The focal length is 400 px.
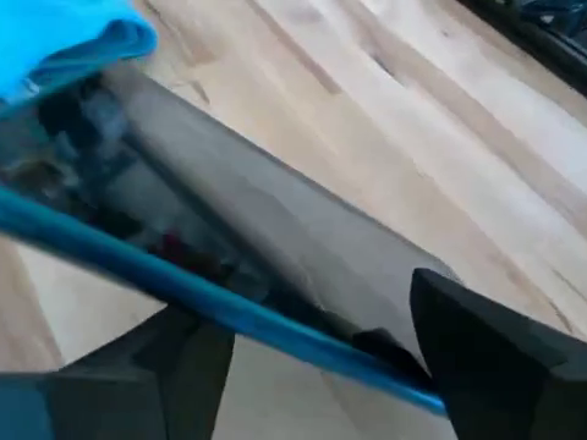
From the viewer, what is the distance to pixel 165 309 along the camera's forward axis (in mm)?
75

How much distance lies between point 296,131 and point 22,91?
17.7cm

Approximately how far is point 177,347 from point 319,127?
0.230m

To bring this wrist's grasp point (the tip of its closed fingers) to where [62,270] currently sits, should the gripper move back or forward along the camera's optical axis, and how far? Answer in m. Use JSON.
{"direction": "forward", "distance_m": 0.081}

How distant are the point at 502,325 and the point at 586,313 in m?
0.211

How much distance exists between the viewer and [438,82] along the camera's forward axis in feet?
1.062

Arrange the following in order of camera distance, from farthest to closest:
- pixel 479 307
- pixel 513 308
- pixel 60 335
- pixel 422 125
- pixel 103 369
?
pixel 422 125 → pixel 513 308 → pixel 60 335 → pixel 479 307 → pixel 103 369

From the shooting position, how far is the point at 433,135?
289 mm

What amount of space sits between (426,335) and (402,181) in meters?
0.179

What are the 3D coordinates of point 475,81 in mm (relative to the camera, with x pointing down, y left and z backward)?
(-116, -152, -333)

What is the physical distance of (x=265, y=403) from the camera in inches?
6.91

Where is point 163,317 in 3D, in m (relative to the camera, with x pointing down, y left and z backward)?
(0.018, 0.024, -0.073)

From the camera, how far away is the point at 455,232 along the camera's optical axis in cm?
24.6

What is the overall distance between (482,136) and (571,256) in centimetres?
10.3

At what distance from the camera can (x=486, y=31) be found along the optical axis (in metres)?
0.379

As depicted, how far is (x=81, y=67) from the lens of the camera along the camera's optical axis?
271mm

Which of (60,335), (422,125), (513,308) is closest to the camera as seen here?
(60,335)

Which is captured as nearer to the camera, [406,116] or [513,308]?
[513,308]

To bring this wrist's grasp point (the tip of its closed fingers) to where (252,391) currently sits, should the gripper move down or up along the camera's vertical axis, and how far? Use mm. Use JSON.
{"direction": "down", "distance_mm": 58}

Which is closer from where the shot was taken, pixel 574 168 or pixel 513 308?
pixel 513 308

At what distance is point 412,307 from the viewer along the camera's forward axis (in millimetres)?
103

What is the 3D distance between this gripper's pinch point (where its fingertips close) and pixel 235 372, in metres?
0.095

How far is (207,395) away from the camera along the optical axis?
0.251 ft

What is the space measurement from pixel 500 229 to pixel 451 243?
39mm

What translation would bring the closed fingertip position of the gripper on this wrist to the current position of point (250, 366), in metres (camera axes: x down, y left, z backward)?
(0.049, 0.030, -0.074)

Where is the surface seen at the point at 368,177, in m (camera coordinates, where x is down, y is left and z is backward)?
(-0.027, -0.048, -0.257)

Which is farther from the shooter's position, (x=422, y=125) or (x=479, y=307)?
(x=422, y=125)
